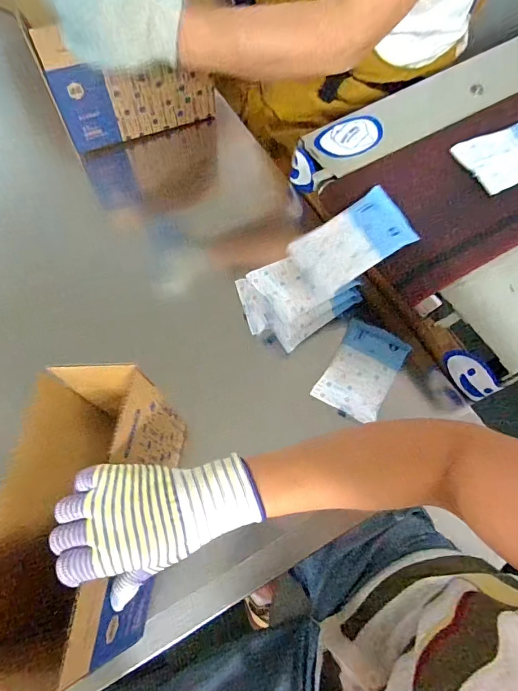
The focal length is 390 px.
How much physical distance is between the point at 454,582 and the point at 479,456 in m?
0.15

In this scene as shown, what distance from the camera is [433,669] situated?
0.25m

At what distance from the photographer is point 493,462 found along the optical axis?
11.06 inches

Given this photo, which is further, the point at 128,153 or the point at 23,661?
the point at 128,153

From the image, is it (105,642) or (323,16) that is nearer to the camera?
(105,642)

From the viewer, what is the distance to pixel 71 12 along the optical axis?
0.44 metres

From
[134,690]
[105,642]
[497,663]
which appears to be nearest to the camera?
[497,663]

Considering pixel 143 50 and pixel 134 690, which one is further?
pixel 143 50

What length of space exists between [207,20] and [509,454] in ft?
1.84

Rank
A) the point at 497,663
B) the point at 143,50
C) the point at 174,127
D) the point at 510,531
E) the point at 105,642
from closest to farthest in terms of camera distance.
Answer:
the point at 497,663 → the point at 510,531 → the point at 105,642 → the point at 143,50 → the point at 174,127

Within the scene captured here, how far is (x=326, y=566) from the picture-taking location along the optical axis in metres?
0.49

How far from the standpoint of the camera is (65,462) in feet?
1.18

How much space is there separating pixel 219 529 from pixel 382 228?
15.67 inches

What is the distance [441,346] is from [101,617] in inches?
19.25

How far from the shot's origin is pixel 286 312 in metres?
0.50

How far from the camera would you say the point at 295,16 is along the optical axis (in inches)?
19.51

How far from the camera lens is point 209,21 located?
50.6 centimetres

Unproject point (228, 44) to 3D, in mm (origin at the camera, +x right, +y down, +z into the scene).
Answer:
(-39, -354, 513)

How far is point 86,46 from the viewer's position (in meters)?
0.47

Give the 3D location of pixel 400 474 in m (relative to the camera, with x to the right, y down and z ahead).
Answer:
(0.118, 0.110, 0.326)

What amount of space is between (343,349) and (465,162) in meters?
0.29

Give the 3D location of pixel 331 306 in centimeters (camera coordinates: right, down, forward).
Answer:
(9.4, -4.7, 53.5)

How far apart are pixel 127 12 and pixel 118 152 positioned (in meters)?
0.28
